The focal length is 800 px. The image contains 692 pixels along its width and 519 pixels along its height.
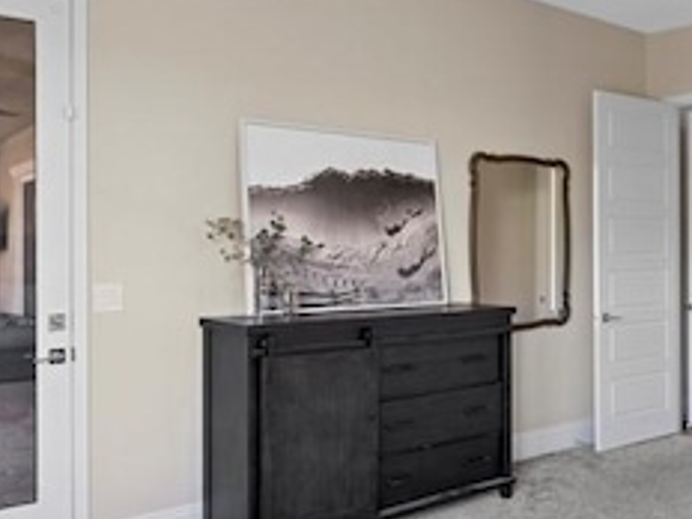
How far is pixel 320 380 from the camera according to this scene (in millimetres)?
3429

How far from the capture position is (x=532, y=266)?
4.94 meters

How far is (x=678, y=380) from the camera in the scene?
218 inches

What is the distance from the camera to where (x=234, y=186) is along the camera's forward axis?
370 cm

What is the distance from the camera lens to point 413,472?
3.75 meters

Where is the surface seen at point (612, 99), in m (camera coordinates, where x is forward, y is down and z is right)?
(5.07, -1.03, 1.72)

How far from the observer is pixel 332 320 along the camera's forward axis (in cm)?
348

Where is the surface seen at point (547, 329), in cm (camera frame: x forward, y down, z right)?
(497, 43, 126)

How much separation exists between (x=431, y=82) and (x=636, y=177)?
1700 millimetres

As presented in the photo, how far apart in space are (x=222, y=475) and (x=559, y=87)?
3.21 metres

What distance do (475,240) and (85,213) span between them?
7.40 feet

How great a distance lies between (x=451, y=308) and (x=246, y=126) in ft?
4.54

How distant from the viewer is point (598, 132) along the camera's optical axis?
16.4 feet

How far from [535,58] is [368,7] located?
1322 mm

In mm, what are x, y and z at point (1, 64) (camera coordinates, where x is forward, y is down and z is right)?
(3116, -760, -1326)

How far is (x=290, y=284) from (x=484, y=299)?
139 centimetres

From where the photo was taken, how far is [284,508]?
3.32 metres

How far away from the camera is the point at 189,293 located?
356 centimetres
